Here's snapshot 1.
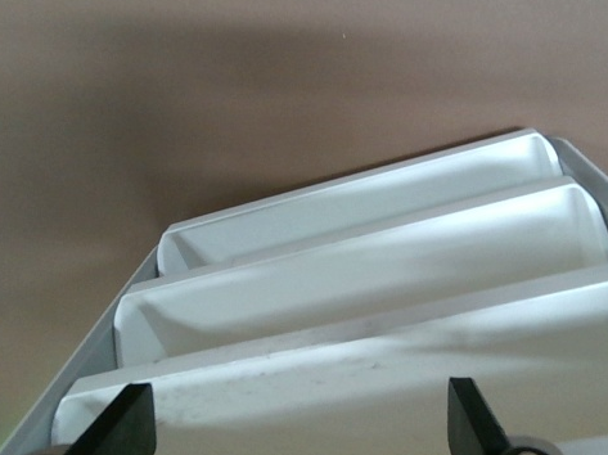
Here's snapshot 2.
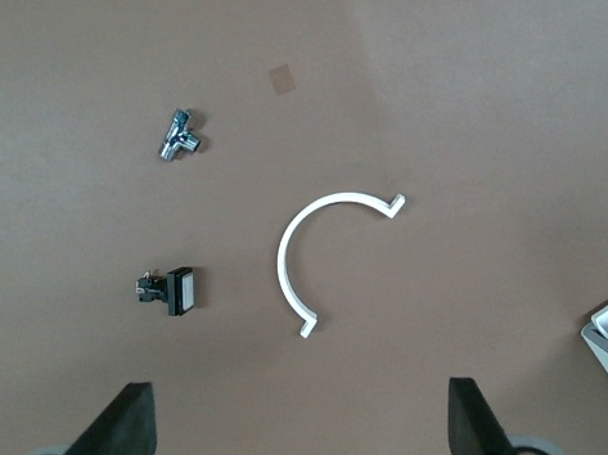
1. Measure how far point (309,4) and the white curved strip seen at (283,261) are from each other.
About 292 mm
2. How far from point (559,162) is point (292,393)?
About 420 mm
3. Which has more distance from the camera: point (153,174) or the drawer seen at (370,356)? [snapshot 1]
Point (153,174)
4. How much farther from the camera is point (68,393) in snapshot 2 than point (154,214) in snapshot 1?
272 mm
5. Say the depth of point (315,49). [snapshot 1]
About 291 mm
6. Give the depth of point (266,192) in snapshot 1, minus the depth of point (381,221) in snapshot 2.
-237 mm
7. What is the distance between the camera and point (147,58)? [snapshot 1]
About 306 mm
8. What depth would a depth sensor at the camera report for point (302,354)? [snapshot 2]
About 609 mm
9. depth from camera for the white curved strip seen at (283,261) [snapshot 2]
About 577 mm
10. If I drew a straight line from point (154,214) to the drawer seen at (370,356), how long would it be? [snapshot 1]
About 215 mm
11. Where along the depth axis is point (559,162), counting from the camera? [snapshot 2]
About 556 mm
